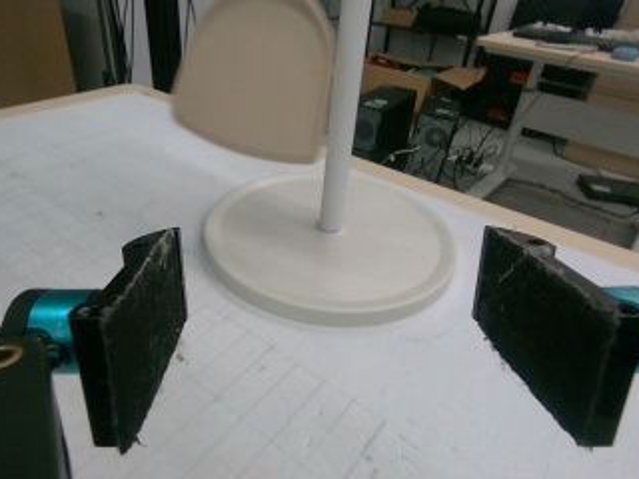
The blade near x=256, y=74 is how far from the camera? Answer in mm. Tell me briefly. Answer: Roughly 291 mm.
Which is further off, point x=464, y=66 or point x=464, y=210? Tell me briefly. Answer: Point x=464, y=66 is farther.
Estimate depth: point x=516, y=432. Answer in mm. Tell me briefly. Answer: 238 mm, roughly.
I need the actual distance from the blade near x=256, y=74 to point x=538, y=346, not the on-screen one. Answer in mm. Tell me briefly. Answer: I'd say 259 mm.
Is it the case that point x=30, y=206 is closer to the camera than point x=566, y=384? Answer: No.
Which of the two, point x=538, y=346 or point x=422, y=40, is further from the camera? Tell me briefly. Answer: Point x=422, y=40 lies farther out.
